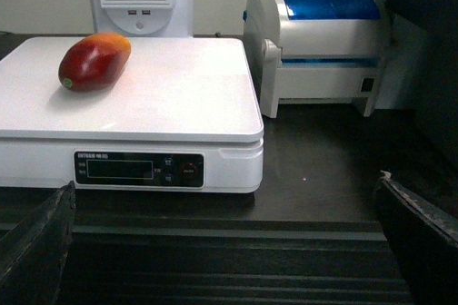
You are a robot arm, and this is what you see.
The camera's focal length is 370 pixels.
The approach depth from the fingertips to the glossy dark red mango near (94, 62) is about 30.3 centimetres.
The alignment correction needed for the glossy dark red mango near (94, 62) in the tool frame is 11.7 centimetres to the left and 8.6 centimetres down.
